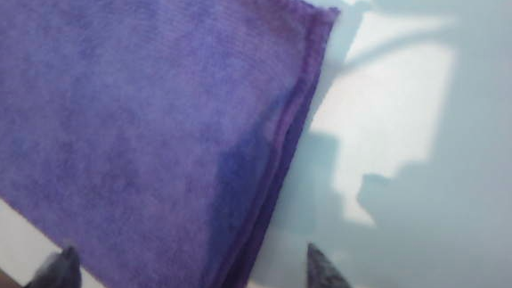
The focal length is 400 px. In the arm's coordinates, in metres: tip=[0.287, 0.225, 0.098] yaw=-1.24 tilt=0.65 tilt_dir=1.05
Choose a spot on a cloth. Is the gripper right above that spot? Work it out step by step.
Cloth: pixel (131, 78)
Where the gripper would land: (281, 182)
Error right in the picture: about -0.064 m
Error up in the picture: about 0.036 m
Picture right, in the arm's axes = (cos(yaw), sin(yaw)) = (cos(-1.24), sin(-1.24)) = (0.325, -0.946)
Picture up, in the arm's axes = (-sin(yaw), cos(yaw)) = (0.946, 0.325)
Move = error right * picture right + error up * picture up = -0.064 * (0.325, -0.946) + 0.036 * (0.946, 0.325) = (0.013, 0.072) m
Target = tip + move = (0.287, 0.225) + (0.013, 0.072) = (0.300, 0.297) m
Distance to move = sqrt(0.013^2 + 0.072^2) = 0.073 m
Lined up (within 0.02 m)? 0.073 >= 0.02, so no
